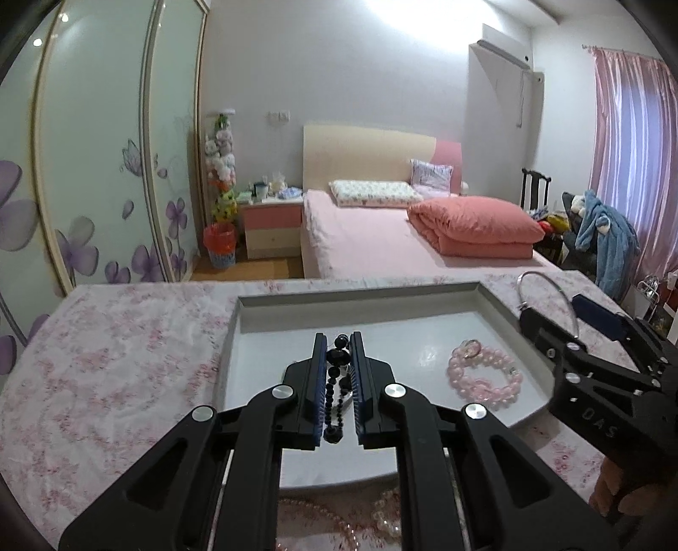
Which is nearer to the camera, would you say: point (259, 360) or point (215, 193)?
Answer:
Point (259, 360)
Which is nearer to the camera, would you say: point (383, 325) or point (292, 137)?
Answer:
Point (383, 325)
Which is nearer to the camera, would you say: point (364, 176) or point (462, 286)?
Answer:
Point (462, 286)
Tell me how far into the scene point (304, 202) sits, measured from the camera. (in m)
Answer:
~1.9 m
Calculate the distance from point (383, 325) to point (364, 176). (in m)
Answer:
~2.0 m
